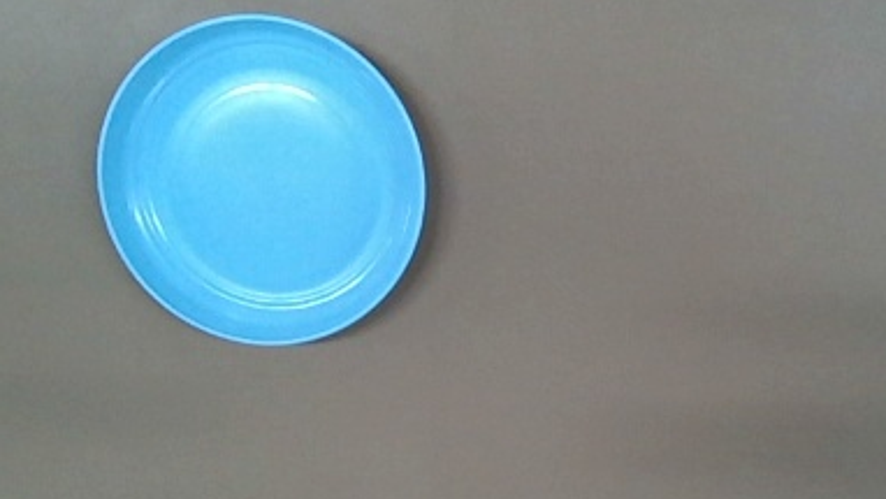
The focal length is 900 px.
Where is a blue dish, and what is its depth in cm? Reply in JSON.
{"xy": [260, 156], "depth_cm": 55.2}
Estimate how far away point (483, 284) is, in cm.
57.2
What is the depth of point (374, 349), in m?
0.583
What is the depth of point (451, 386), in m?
0.588
